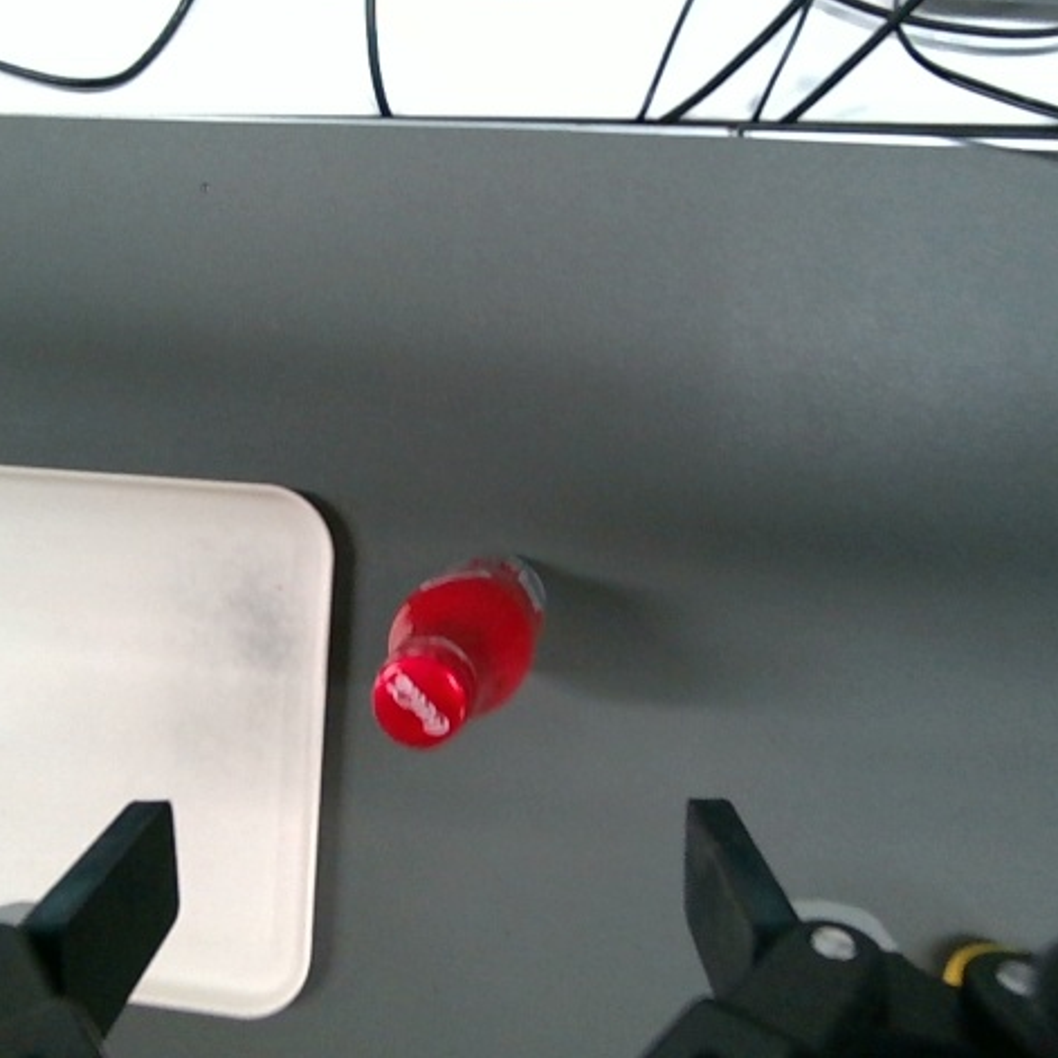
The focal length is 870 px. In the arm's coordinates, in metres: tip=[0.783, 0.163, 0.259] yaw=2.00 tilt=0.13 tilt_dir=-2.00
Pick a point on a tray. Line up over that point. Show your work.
Tray: at (16, 722)
Where the gripper would land: (469, 701)
Gap right in the picture: about -0.256 m
Gap up in the picture: about -0.055 m
Picture right, in the arm's axes = (cos(yaw), sin(yaw)) = (cos(2.00), sin(2.00)) = (-0.416, 0.909)
Picture up, in the arm's axes = (-sin(yaw), cos(yaw)) = (-0.909, -0.416)
Move = gap right * picture right + gap up * picture up = -0.256 * (-0.416, 0.909) + (-0.055) * (-0.909, -0.416) = (0.156, -0.210) m
Target = tip + move = (0.783, 0.163) + (0.156, -0.210) = (0.939, -0.047) m
Length of the move = sqrt(0.156^2 + (-0.210)^2) = 0.262 m
Lined up to begin with (within 0.02 m)? 0.262 >= 0.02, so no
